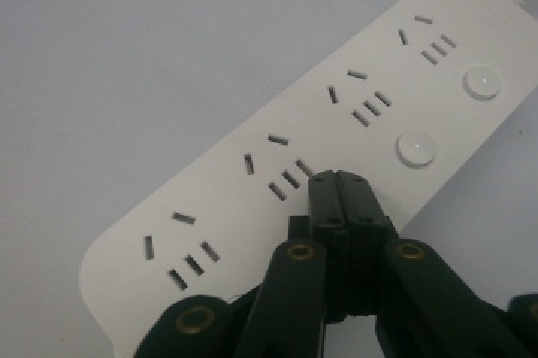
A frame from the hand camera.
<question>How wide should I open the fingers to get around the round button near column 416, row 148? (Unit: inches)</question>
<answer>0.6 inches</answer>
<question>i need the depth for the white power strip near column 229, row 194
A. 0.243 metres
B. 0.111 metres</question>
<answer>B</answer>
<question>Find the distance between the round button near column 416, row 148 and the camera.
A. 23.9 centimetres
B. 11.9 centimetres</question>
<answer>B</answer>
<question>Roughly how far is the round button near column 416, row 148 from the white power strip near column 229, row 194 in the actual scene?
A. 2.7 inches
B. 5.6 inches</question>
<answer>A</answer>
